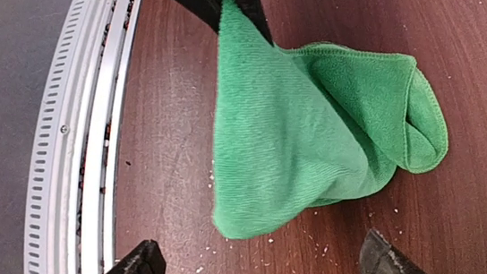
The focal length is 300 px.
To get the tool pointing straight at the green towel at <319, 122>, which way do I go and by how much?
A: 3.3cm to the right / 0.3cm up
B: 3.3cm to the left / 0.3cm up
A
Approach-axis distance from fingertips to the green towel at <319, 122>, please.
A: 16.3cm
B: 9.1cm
B
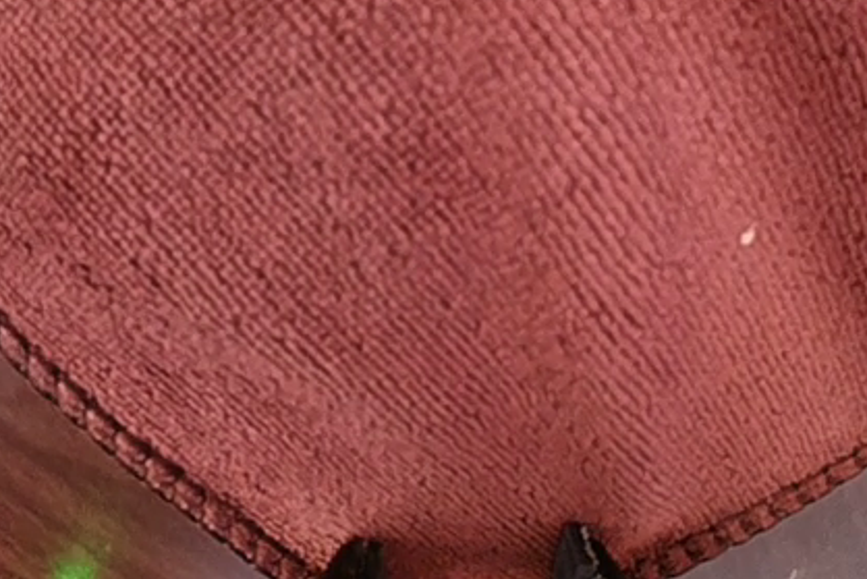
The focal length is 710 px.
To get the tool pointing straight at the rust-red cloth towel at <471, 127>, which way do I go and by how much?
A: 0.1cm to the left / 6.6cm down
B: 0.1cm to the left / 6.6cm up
B
